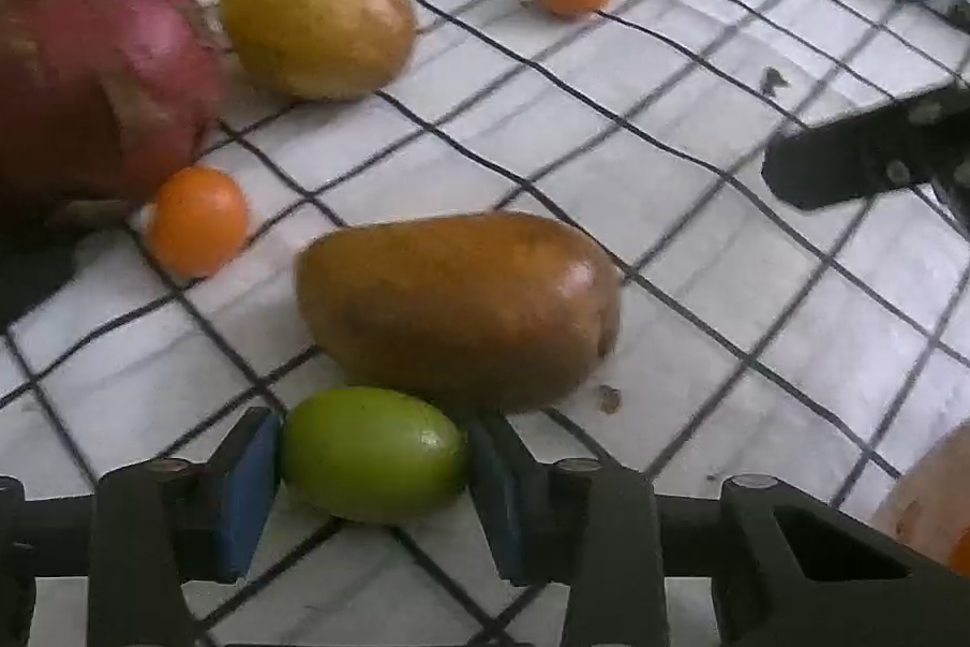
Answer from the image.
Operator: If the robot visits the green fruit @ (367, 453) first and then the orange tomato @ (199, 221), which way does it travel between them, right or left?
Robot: left
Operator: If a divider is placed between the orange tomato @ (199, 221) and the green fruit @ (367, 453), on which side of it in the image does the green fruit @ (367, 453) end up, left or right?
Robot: right
